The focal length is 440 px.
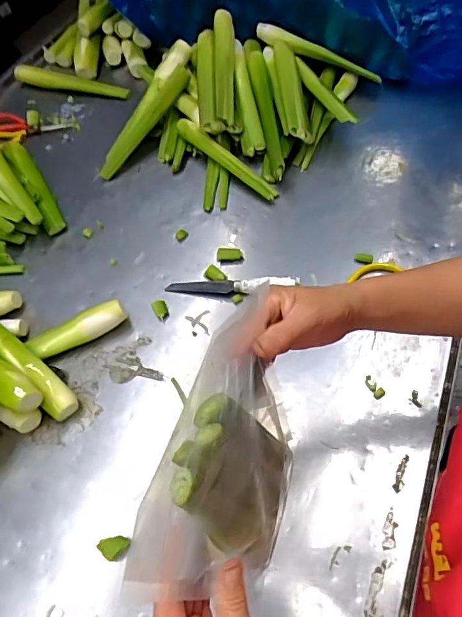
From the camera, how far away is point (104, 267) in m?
0.78

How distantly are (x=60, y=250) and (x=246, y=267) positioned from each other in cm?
33.6

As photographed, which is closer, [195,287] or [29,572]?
[29,572]

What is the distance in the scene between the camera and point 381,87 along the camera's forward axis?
0.87 metres

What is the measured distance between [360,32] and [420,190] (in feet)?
1.09

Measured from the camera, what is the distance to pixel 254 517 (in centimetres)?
37.4

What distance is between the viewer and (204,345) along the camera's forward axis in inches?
25.44

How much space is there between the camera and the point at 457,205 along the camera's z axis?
2.307ft

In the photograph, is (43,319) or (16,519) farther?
(43,319)

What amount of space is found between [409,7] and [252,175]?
0.40 meters

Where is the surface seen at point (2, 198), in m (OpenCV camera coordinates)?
(-0.382, -0.183, 0.831)

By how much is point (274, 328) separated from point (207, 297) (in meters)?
0.35

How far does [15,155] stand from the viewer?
915 mm

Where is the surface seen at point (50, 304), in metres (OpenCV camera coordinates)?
(-0.279, -0.002, 0.746)

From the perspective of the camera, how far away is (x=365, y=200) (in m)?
0.76

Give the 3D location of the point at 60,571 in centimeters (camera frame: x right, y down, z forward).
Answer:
(-18.9, 30.1, 50.5)

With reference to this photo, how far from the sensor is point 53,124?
1001 mm

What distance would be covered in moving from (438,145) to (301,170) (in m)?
0.26

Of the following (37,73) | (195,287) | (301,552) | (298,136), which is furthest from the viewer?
(37,73)

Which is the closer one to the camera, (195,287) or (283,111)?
(195,287)

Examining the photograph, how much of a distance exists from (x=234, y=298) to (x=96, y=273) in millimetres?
245

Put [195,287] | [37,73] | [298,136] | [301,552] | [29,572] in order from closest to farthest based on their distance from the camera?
1. [301,552]
2. [29,572]
3. [195,287]
4. [298,136]
5. [37,73]

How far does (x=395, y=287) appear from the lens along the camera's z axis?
384mm
